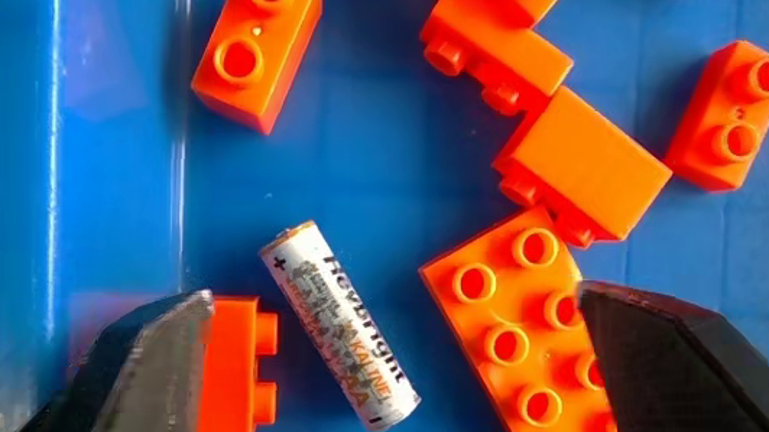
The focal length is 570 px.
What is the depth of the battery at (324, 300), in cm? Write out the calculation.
Physical size ~ 4.8 cm
Edge pixels: (283, 232), (399, 422)
Size in the image = sqrt((399 - 283)**2 + (422 - 232)**2) = 223 px
Distance = focal length * physical size / size in the image = 570 * 4.8 / 223 = 12.3 cm
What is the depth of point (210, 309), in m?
0.098
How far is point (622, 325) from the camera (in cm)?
8.7
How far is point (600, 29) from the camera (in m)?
0.138
